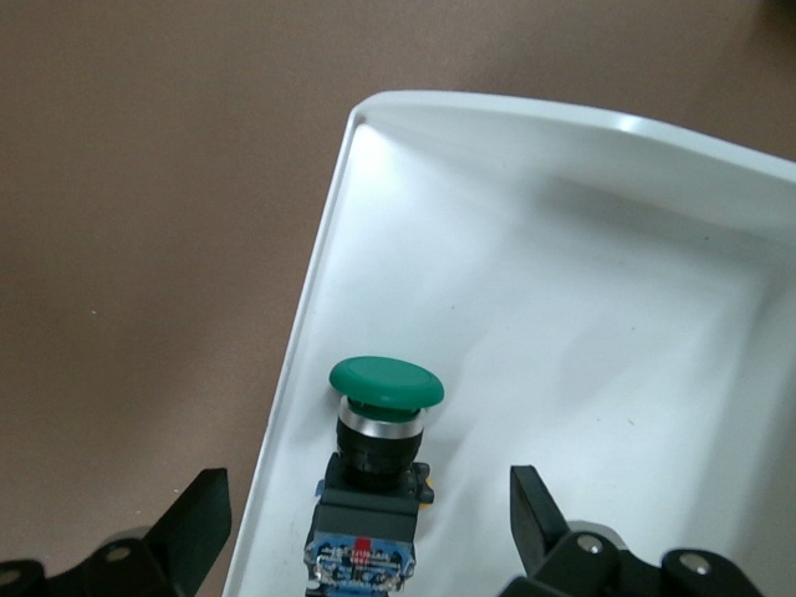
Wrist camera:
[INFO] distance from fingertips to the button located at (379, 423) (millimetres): 27
